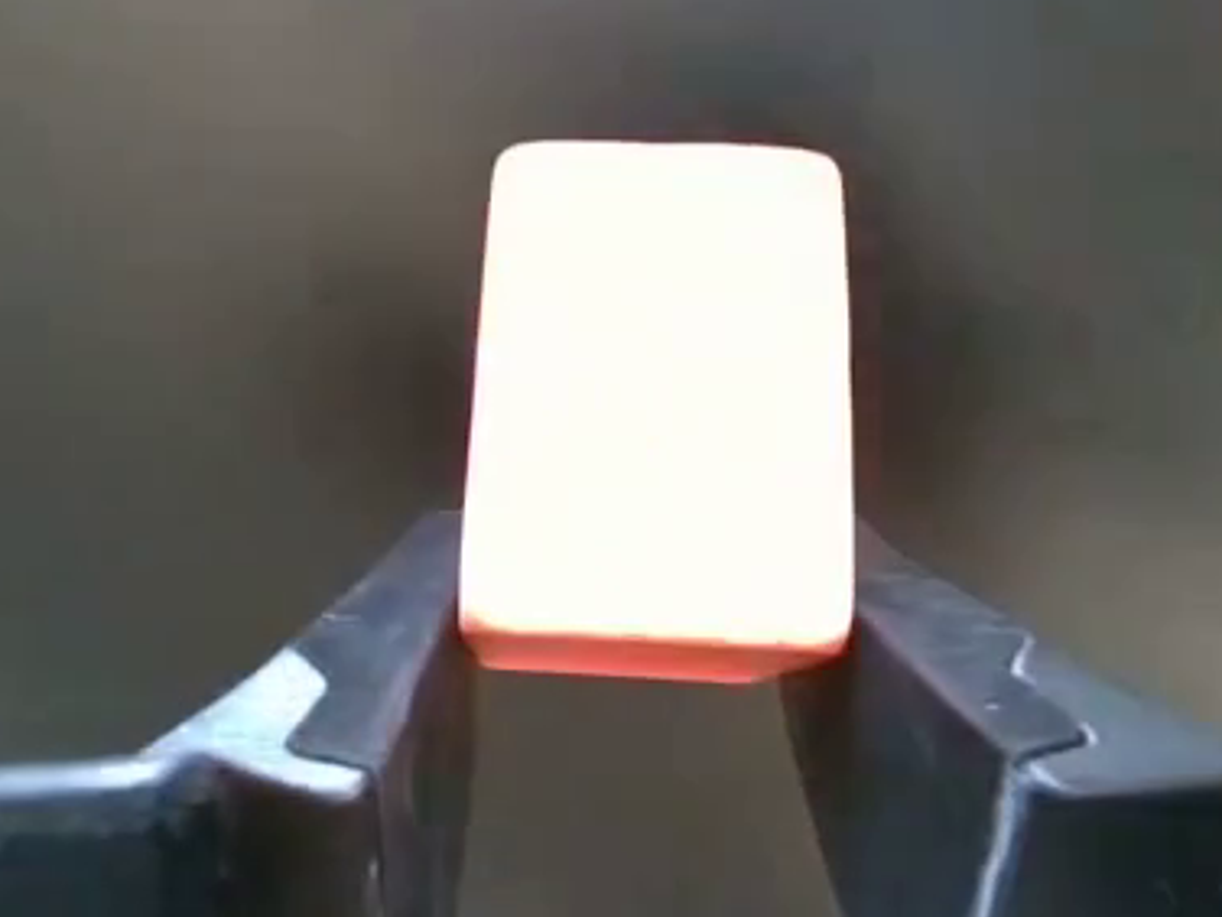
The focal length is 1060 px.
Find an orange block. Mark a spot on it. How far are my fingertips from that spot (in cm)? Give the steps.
Where the fingertips would meet: at (640, 551), depth ≈ 10.9 cm
Orange block: at (658, 547), depth ≈ 8.1 cm
Ahead = object depth - fingertip depth = 8.1 - 10.9 = -2.8 cm
Right of the fingertips ≈ -0.1 cm
Down from the fingertips ≈ -0.5 cm
Total distance = √(ahead² + right² + down²) = √((-2.8)² + (-0.1)² + (-0.5)²) = 2.8 cm
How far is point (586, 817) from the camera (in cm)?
14.7
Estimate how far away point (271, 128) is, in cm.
12.5
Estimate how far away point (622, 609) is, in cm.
7.9
